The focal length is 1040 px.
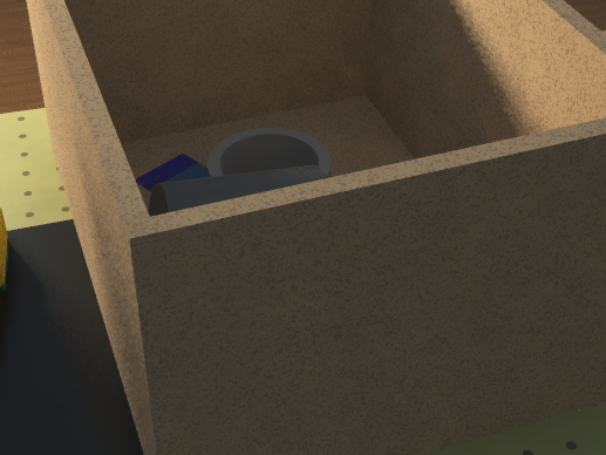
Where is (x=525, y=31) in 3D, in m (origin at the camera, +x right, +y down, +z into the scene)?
(0.141, -0.125, 0.663)

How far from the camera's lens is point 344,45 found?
91.4 cm

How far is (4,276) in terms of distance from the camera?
29.49 inches

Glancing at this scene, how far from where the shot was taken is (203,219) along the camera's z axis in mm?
472

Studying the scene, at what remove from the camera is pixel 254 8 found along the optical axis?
0.860 meters

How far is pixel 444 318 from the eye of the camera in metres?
0.572

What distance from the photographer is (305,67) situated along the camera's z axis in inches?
36.00

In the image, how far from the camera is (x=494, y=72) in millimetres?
715

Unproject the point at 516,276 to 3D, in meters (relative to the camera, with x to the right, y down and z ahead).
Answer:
(0.116, 0.026, 0.571)

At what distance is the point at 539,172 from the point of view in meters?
0.528

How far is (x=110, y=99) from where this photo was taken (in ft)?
2.835
